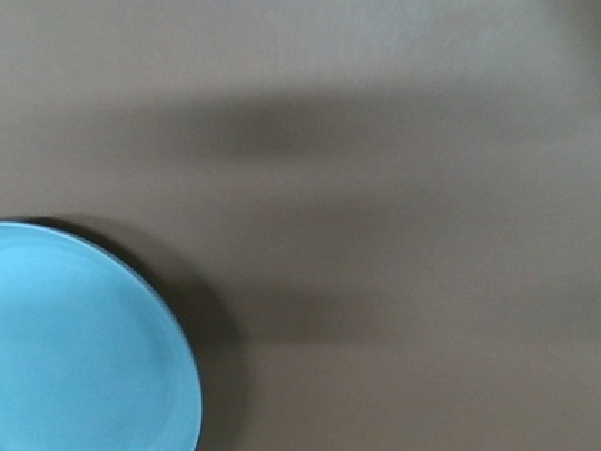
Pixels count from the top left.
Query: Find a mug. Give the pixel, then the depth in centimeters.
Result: I don't see a mug.
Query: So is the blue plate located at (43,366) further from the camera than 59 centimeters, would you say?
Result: No
